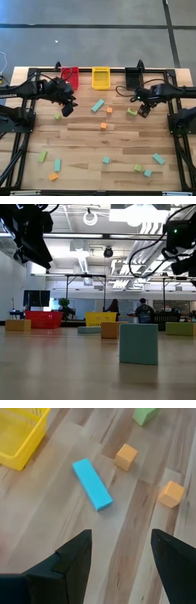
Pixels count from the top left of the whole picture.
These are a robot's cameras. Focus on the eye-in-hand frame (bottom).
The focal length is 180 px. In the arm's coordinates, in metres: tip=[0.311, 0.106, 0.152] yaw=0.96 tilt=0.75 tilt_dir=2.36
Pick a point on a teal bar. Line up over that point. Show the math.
Teal bar: pixel (92, 483)
Where the gripper would land: (96, 562)
Offset right in the image ≈ -0.013 m
Offset up in the image ≈ 0.123 m
Image right, in the arm's axes = (cos(yaw), sin(yaw)) = (cos(0.96), sin(0.96)) = (0.574, 0.819)
Image up, in the arm's axes = (-sin(yaw), cos(yaw)) = (-0.819, 0.574)
Move = offset right × image right + offset up × image up = -0.013 × (0.574, 0.819) + 0.123 × (-0.819, 0.574) = (-0.108, 0.060) m
Goal = tip + move = (0.311, 0.106) + (-0.108, 0.060) = (0.203, 0.166) m
Distance to move = √((-0.108)² + 0.060²) = 0.124 m
Lined up already (within 0.02 m)? 0.124 ≥ 0.02, so no
